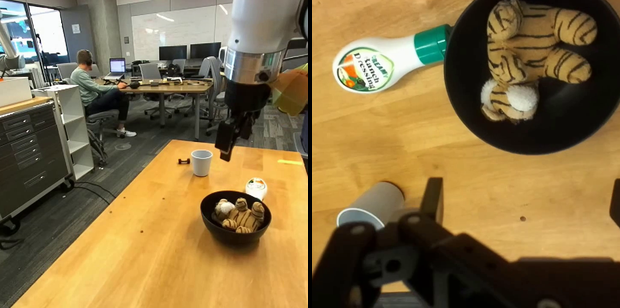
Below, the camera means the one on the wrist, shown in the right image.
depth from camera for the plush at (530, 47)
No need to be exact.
Approximately 30cm.
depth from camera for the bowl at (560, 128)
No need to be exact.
Approximately 34cm.
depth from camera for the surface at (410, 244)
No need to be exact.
Approximately 11cm.
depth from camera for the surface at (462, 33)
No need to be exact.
Approximately 30cm.
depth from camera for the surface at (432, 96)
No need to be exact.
Approximately 40cm.
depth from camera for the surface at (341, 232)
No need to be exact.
Approximately 11cm.
